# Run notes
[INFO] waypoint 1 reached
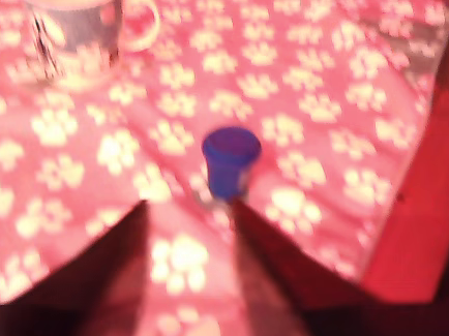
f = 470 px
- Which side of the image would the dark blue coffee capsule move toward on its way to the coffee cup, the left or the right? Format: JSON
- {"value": "left"}
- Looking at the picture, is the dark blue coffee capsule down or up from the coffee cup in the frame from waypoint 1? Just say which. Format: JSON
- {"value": "down"}
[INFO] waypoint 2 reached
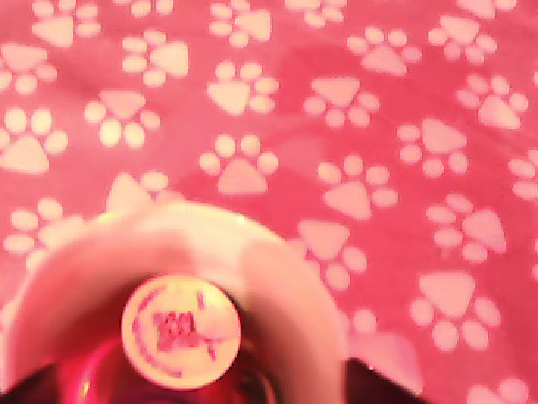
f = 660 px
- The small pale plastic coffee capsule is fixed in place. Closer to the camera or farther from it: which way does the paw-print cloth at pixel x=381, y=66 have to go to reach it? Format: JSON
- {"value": "closer"}
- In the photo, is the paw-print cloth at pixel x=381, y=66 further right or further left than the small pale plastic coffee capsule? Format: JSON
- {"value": "right"}
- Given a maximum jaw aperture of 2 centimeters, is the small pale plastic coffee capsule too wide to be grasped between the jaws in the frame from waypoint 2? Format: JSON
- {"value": true}
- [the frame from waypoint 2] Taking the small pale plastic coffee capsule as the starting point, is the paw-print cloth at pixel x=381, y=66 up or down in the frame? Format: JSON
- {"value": "up"}
